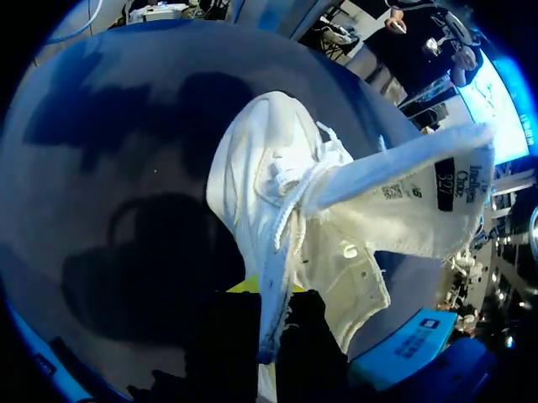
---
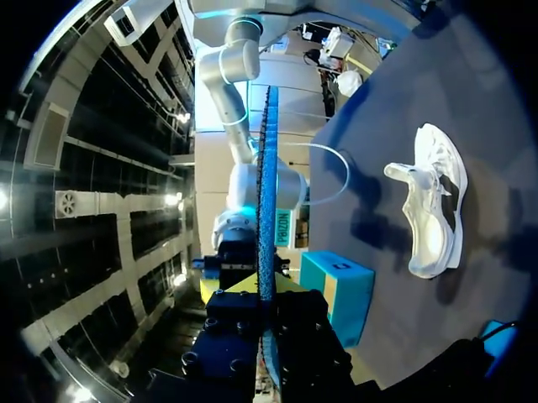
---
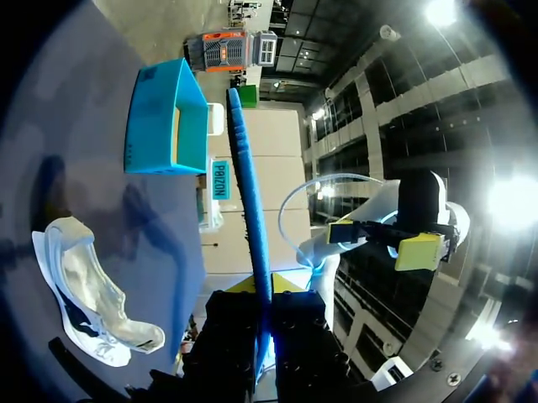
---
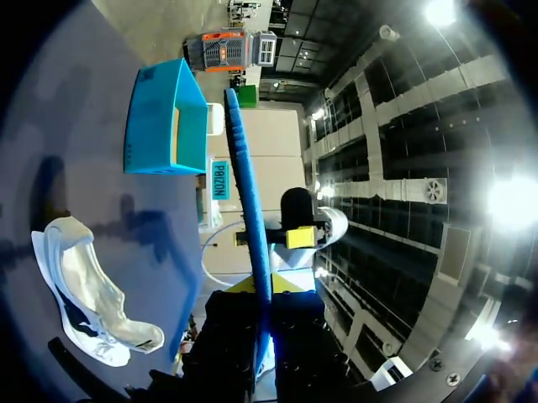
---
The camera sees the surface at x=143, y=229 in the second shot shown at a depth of 4503 mm.
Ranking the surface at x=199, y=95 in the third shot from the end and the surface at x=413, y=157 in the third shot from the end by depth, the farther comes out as the surface at x=199, y=95 in the third shot from the end.
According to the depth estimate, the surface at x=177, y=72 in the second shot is 4038 mm from the camera.
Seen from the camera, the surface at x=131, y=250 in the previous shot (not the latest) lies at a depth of 349 mm.
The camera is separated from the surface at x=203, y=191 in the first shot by 162 mm.
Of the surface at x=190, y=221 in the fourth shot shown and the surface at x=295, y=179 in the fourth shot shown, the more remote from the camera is the surface at x=295, y=179 in the fourth shot shown.
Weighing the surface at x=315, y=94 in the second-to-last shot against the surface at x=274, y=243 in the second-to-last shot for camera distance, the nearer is the surface at x=274, y=243 in the second-to-last shot.
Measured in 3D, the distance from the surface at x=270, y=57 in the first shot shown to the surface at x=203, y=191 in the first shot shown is 259 mm.
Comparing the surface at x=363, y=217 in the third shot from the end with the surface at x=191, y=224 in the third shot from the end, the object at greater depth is the surface at x=191, y=224 in the third shot from the end.
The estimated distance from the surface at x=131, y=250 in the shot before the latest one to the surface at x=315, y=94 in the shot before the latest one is 8666 mm.
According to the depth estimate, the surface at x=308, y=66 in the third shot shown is 5584 mm from the camera.
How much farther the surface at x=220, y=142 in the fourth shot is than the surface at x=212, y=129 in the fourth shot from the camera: 385 mm.
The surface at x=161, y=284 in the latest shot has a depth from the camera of 480 mm.
